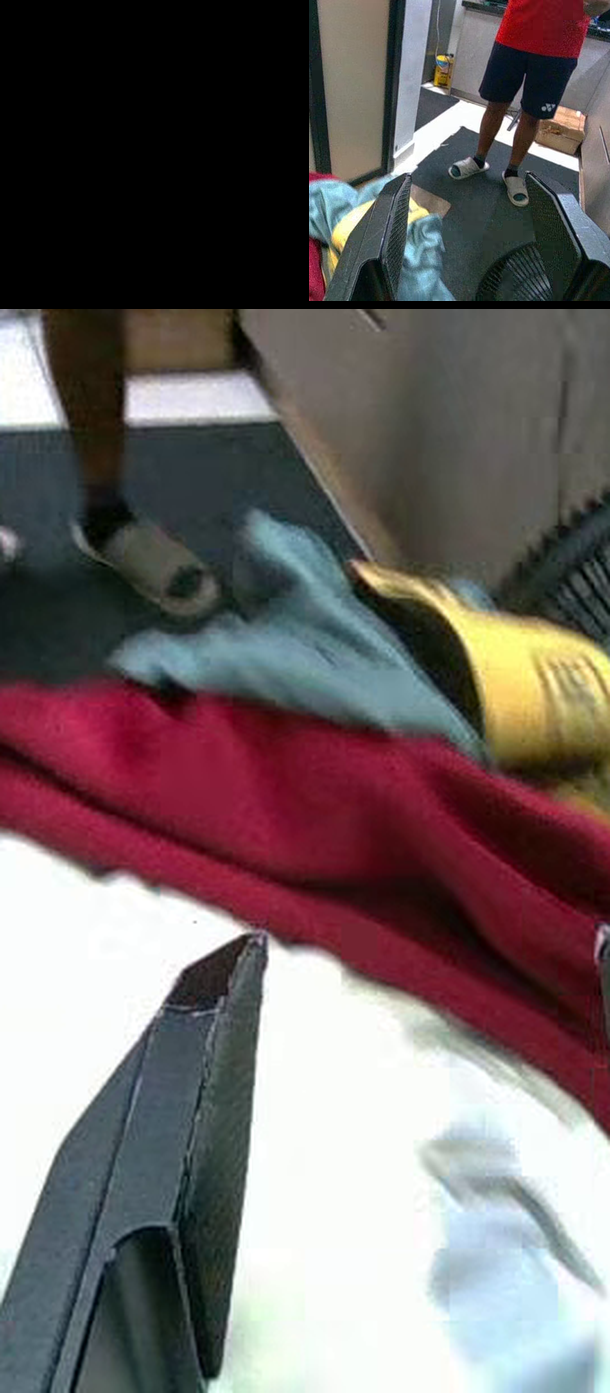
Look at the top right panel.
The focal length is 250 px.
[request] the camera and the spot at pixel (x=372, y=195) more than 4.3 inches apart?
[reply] Yes.
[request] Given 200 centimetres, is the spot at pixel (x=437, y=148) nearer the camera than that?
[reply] Yes.
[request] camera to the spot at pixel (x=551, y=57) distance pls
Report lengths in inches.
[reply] 40 inches.
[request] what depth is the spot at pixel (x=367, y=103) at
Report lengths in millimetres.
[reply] 986 millimetres.
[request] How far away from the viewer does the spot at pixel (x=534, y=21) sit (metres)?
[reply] 0.98 metres.
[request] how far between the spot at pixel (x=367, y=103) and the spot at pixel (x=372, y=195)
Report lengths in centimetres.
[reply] 81 centimetres.
